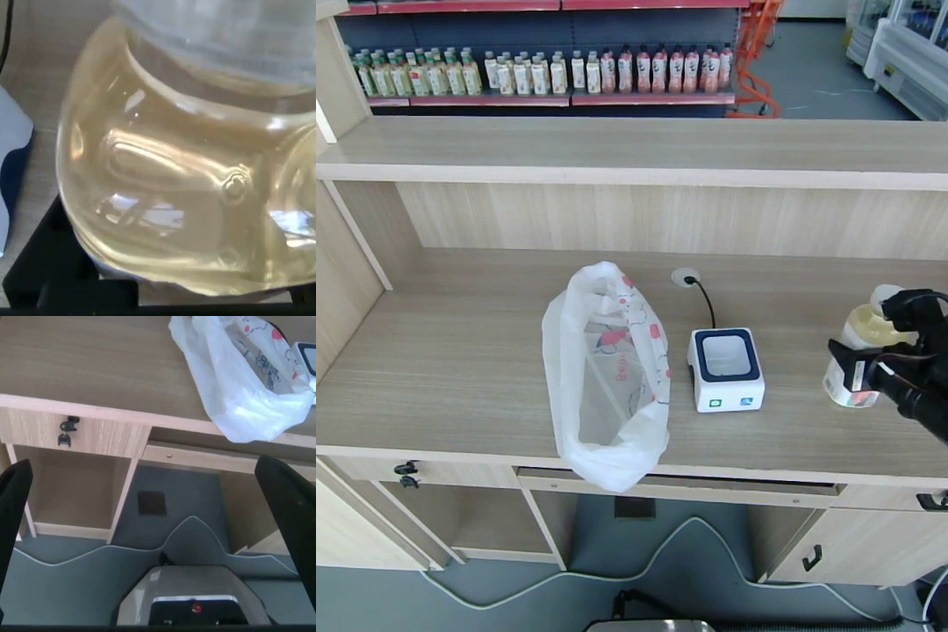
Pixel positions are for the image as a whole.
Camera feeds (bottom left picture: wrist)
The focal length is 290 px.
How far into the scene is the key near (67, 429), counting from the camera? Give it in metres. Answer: approximately 0.496 metres
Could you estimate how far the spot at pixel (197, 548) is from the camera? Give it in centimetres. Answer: approximately 113.4 centimetres
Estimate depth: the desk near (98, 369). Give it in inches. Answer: approximately 20.6 inches
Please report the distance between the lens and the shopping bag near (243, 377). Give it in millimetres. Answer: approximately 455 millimetres
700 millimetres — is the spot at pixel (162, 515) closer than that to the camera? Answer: no
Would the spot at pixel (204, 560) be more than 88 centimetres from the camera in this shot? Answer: yes
